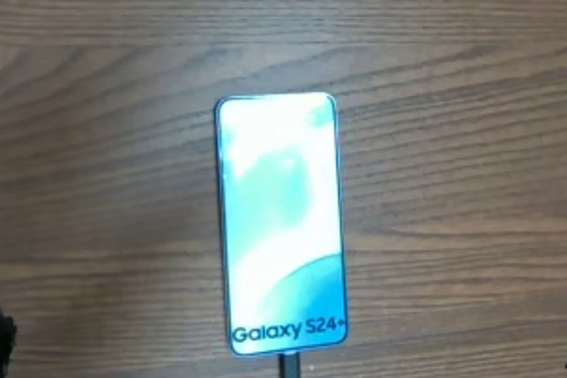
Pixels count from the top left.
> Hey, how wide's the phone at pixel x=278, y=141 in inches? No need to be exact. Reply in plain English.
Just about 3 inches.
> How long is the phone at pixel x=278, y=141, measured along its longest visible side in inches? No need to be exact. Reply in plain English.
It's 6 inches long.
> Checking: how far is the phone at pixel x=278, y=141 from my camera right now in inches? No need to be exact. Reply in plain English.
15 inches or so.
